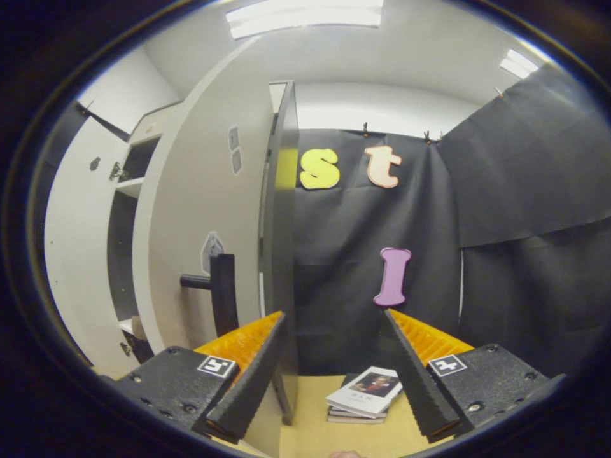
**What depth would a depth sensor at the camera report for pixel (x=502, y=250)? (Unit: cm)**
49.3

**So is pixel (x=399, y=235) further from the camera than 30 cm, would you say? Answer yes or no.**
yes

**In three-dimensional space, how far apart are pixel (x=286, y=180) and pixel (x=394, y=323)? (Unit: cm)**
38.9

